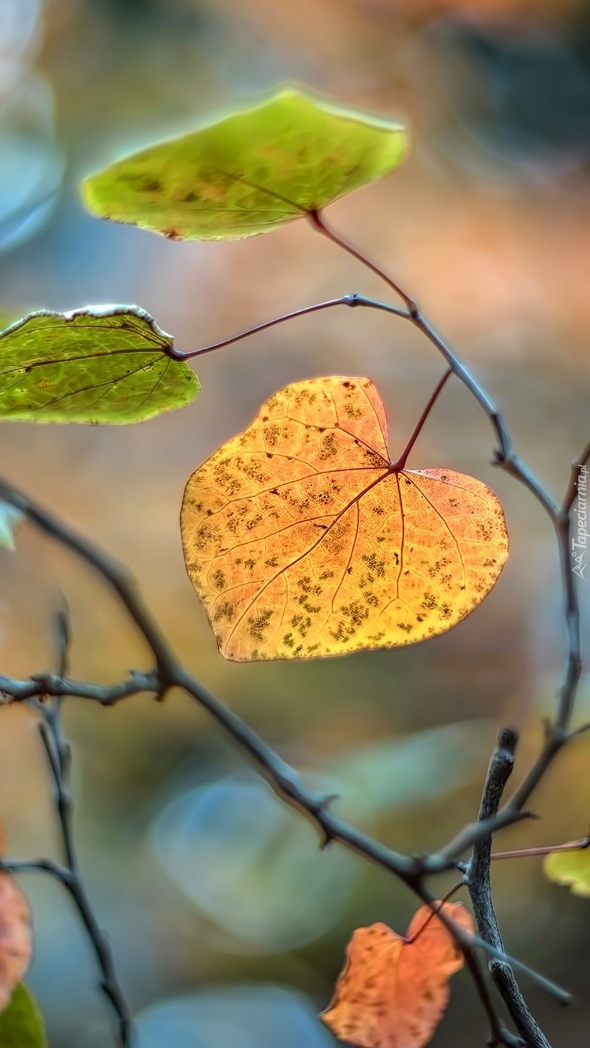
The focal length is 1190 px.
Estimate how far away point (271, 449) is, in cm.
28.3
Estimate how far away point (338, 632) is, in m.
0.281
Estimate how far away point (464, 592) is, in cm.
28.2
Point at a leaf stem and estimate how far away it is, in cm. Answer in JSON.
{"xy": [274, 323], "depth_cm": 27.3}
